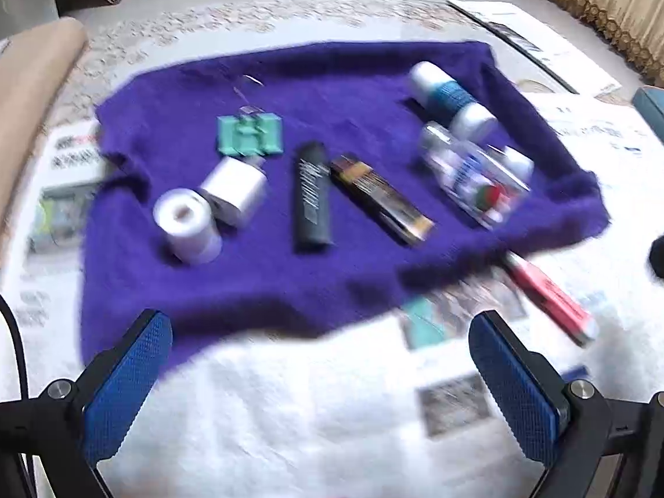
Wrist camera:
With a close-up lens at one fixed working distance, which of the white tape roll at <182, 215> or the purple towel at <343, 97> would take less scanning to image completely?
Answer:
the white tape roll
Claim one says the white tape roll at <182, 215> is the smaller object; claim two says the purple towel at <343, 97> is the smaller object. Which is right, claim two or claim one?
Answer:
claim one
